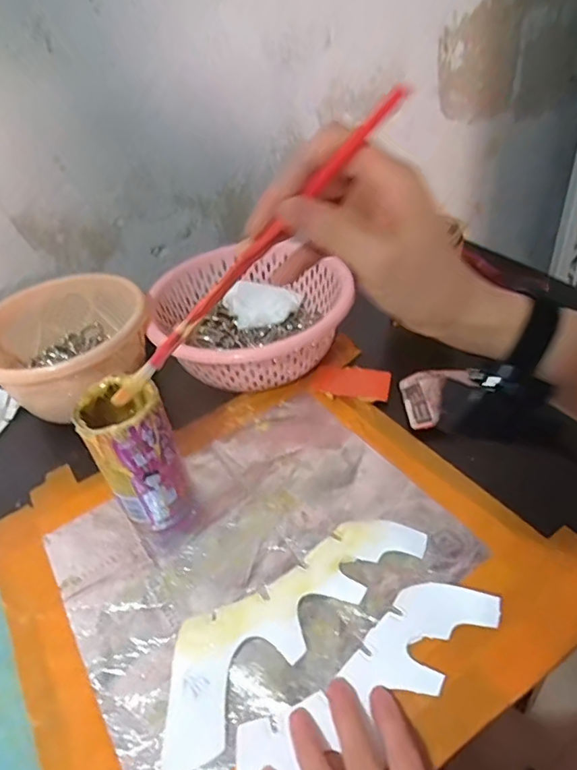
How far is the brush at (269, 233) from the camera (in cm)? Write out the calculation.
Edge pixels: (407, 87), (113, 406)
True size across the view ≈ 25.4 cm
Apparent size = √((407 - 113)² + (406 - 87)²) = 434 px
Focal length ≈ 540 px
Depth = focal length × true size / apparent size = 540 × 25.4 / 434 = 31.6 cm
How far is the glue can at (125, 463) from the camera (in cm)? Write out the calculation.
Edge pixels: (99, 382), (180, 519)
True size across the view ≈ 13.2 cm
Apparent size = √((180 - 99)² + (519 - 382)²) = 159 px
Depth = focal length × true size / apparent size = 540 × 13.2 / 159 = 44.8 cm
